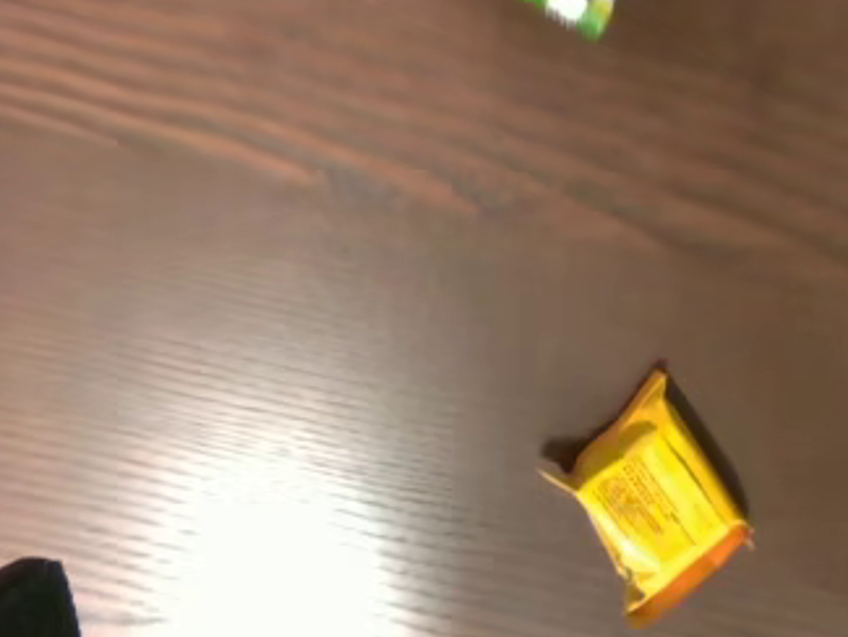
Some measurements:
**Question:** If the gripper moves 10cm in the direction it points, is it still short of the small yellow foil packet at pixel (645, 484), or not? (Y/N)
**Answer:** Y

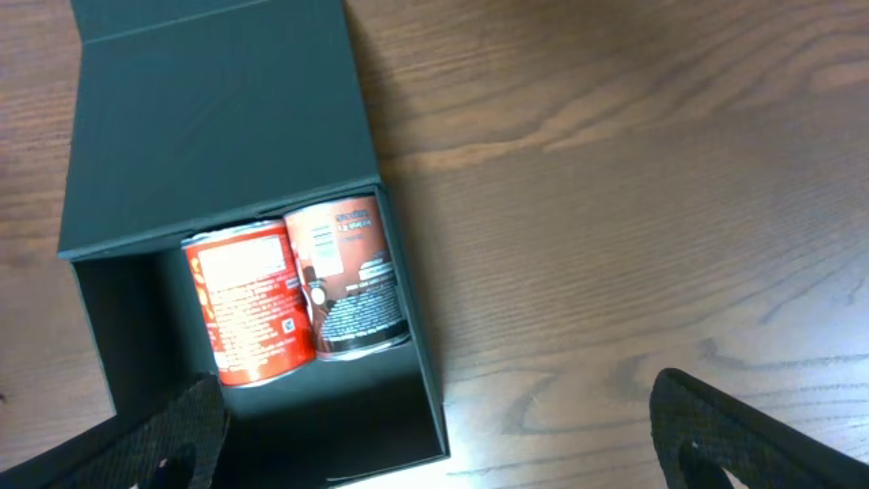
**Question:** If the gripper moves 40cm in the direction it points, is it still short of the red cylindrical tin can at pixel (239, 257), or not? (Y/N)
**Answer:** N

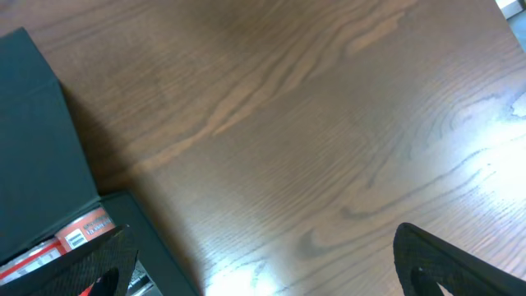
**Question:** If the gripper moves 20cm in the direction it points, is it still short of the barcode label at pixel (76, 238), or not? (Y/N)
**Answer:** N

